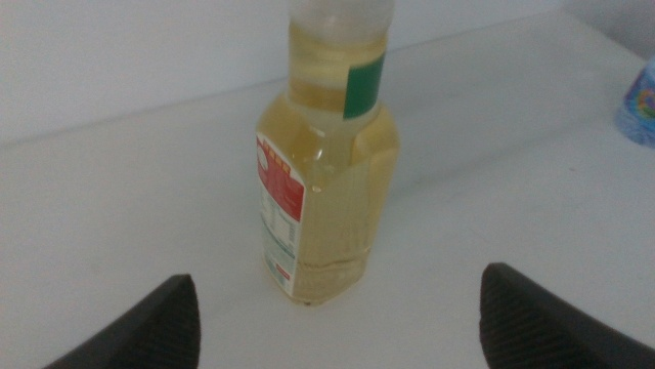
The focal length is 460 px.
How should I move — left/right, up/down — so the gripper aims at the bottle located at (329, 145)?
Left: 0.4 cm, up: 1.1 cm.
The bottle located at (329, 145) is how far from the camera?
a. 20.7 cm b. 43.2 cm
a
